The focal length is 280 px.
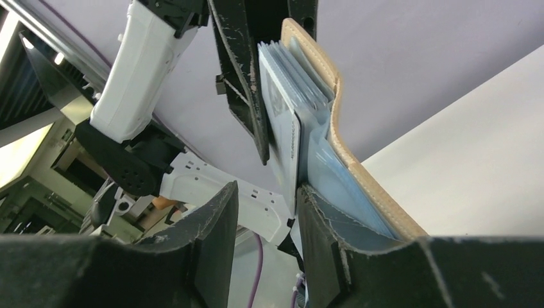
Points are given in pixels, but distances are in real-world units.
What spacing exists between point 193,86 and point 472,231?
615mm

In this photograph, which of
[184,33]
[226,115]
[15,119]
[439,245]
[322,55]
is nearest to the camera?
[439,245]

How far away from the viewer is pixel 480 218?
1.201 feet

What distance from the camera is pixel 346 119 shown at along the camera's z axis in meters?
0.668

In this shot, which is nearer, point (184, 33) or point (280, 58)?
point (280, 58)

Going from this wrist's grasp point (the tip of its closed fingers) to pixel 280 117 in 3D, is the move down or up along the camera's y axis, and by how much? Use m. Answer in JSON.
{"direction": "up", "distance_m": 0.035}

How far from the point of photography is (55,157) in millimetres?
4425

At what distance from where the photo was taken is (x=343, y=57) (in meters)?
0.598

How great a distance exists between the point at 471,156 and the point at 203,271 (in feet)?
1.678

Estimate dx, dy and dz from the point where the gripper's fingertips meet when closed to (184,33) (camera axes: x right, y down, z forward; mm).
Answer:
(-89, -145, 140)

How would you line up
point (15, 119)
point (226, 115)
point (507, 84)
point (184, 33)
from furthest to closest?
point (15, 119)
point (226, 115)
point (507, 84)
point (184, 33)

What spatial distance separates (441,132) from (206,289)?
58.9 centimetres

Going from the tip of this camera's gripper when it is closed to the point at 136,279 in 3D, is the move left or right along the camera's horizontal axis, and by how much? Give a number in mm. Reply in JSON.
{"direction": "left", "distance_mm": 19}

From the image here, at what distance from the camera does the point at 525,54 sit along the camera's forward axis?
54.4 centimetres

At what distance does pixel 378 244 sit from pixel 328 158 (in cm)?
4.8

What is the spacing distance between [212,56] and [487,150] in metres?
0.559

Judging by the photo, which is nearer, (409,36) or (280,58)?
(280,58)

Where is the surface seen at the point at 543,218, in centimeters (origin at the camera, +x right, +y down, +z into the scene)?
(31.2, 7.3, 31.6)

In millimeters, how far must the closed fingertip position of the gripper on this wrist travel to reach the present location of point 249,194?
260

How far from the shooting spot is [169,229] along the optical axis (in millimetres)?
85

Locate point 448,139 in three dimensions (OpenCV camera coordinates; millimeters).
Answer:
(329, -29, 509)

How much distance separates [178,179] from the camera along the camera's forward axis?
38.6 centimetres

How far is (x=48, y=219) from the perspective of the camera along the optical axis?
4.458 meters

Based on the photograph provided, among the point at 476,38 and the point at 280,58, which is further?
the point at 476,38

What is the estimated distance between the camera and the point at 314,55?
0.425 ft

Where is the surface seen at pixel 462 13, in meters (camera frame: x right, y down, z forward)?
(0.368, -0.272, 0.526)

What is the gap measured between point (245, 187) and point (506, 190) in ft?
1.167
